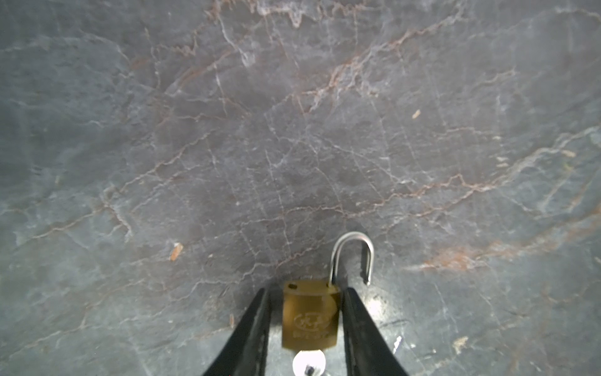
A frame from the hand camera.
Estimate the camera's range to the brass padlock.
8.6 centimetres
Please tell me the depth of the spot at (207, 76) as seen from the camera.
8.8 centimetres
For the log: distance between the spot at (265, 284) and the spot at (538, 236)?
12.9 centimetres
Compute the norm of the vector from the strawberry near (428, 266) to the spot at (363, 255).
I don't see the strawberry anywhere in the frame.
